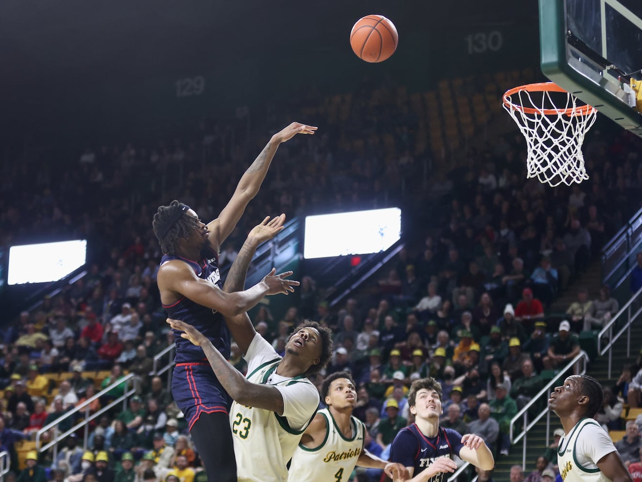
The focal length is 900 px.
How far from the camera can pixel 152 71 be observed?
75.7ft

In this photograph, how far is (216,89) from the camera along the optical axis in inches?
896

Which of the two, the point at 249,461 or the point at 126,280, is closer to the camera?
the point at 249,461

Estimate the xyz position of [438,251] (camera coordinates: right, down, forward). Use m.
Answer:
(1.97, 0.17, 15.19)

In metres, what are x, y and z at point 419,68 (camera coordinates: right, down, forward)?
(2.24, -3.91, 20.42)

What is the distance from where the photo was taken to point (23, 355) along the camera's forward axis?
16043 millimetres

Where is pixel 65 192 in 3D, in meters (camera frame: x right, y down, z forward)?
(-6.10, -1.17, 21.66)

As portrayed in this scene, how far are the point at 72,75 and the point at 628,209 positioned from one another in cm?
1473

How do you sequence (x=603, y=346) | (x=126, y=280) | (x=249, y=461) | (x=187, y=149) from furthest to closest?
(x=187, y=149), (x=126, y=280), (x=603, y=346), (x=249, y=461)

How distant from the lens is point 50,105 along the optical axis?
78.3ft

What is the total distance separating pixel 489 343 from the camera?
12.6 meters

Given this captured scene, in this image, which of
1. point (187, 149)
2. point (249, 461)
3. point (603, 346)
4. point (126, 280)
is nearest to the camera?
point (249, 461)

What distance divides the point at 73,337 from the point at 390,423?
7.84m

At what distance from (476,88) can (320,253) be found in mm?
5126

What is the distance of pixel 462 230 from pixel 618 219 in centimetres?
255

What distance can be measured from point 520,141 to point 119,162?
10.1m

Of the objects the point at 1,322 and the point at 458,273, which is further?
the point at 1,322

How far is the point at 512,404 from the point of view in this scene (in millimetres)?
11255

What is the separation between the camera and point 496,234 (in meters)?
15.1

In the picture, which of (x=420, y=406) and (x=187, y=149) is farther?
(x=187, y=149)

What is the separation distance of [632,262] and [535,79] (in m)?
5.75

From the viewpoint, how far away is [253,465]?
196 inches

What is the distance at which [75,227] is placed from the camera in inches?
817
